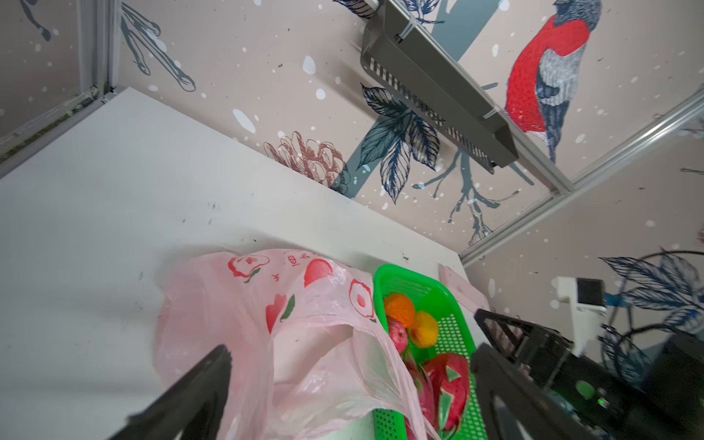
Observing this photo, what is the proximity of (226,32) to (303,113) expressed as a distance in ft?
0.688

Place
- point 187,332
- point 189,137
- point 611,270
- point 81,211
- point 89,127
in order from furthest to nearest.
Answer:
point 611,270 > point 189,137 > point 89,127 > point 81,211 > point 187,332

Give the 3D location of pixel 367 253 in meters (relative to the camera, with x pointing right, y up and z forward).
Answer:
(0.045, -0.098, 0.676)

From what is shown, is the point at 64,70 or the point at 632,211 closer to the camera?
the point at 64,70

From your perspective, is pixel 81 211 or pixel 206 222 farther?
pixel 206 222

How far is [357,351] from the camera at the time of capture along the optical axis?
384 millimetres

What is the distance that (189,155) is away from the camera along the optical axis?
1.693 ft

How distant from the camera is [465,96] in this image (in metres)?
0.542

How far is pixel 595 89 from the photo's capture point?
0.618m

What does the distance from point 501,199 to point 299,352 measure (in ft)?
2.604

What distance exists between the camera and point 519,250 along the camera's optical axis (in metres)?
0.882

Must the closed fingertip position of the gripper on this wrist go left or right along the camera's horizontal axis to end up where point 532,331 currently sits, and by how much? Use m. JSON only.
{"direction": "right", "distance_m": 0.220}

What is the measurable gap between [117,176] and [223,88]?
10.91 inches

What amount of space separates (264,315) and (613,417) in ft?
1.268

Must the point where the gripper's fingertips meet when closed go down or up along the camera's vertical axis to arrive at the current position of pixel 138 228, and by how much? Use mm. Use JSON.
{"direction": "up", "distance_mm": 31}

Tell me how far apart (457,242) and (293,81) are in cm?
80.2

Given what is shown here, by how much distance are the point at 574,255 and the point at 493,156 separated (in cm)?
47.3

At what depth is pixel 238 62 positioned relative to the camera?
1.744 feet

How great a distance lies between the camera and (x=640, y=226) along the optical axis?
0.641 m

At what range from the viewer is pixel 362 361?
37.6 cm

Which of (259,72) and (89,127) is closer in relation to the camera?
(89,127)

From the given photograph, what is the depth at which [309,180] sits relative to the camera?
0.710m

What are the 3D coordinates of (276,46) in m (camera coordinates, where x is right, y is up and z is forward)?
(-0.156, 0.331, 0.519)

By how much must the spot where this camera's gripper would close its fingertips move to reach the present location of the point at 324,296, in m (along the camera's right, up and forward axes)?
(-0.036, -0.055, 0.252)

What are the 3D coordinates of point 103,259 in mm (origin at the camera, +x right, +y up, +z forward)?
(-335, -57, 335)

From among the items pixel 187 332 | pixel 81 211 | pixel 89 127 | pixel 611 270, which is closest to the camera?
pixel 187 332

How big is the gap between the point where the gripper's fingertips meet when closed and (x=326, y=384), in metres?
0.318
